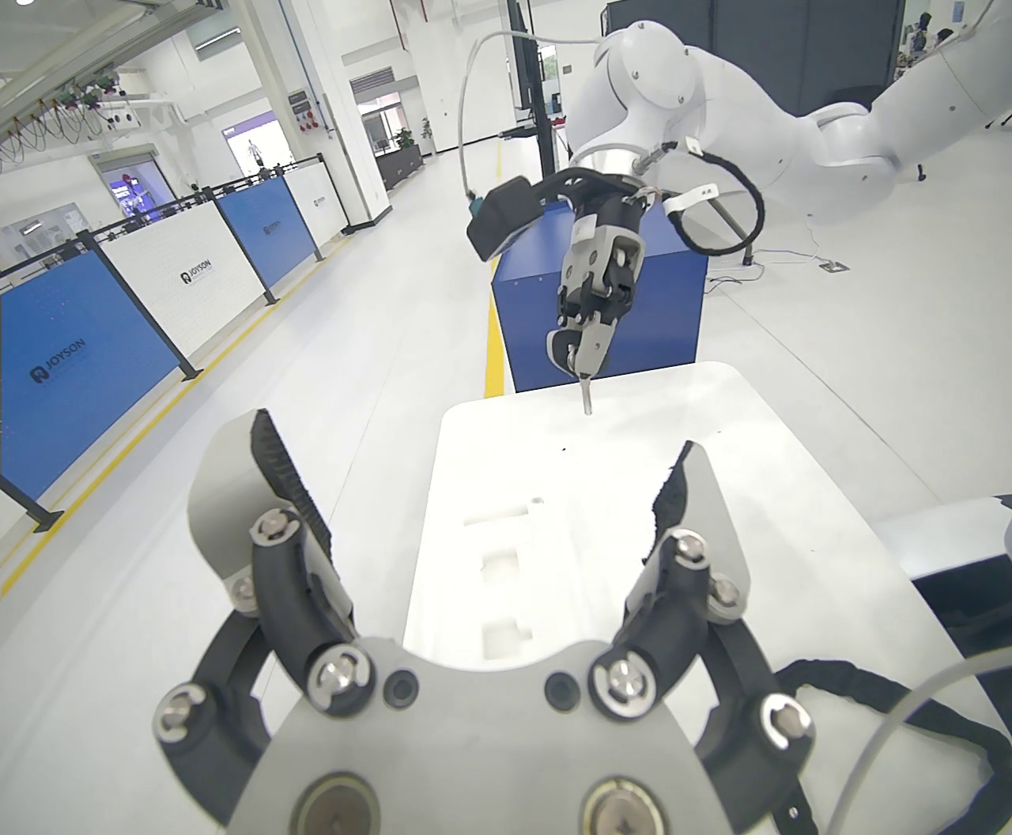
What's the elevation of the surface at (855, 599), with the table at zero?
Its height is 0.0 cm.

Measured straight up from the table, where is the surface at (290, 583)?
Its height is 41.2 cm.

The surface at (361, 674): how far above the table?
It's 41.3 cm up.

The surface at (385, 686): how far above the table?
It's 41.0 cm up.

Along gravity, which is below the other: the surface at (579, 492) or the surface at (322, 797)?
It's the surface at (579, 492).

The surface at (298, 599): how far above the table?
It's 41.1 cm up.

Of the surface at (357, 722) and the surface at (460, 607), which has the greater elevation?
It's the surface at (357, 722).

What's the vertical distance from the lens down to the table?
The camera is at 47.4 cm.

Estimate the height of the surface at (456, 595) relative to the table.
It's 2.8 cm up.

